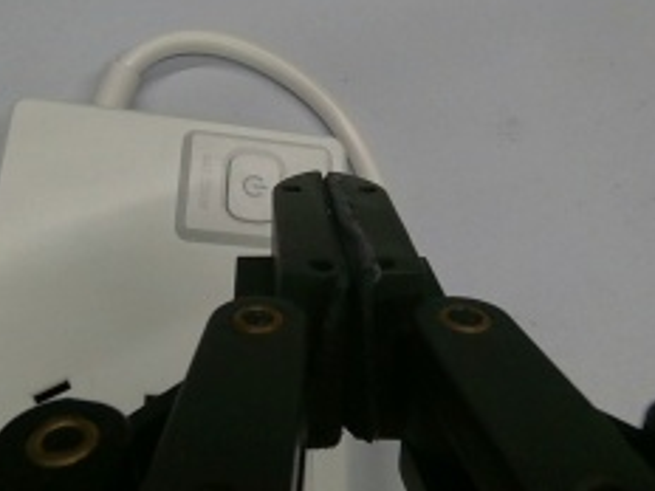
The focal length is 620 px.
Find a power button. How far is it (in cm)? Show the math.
Pixel: (255, 167)
Endpoints: (255, 153), (255, 221)
Size in the image = 221 - 153 = 68 px
Actual size ≈ 1.8 cm
Distance = focal length × actual size / size in the image = 620 × 1.8 / 68 = 16.4 cm
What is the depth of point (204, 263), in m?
0.147
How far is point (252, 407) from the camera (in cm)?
6.1
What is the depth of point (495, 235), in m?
0.195
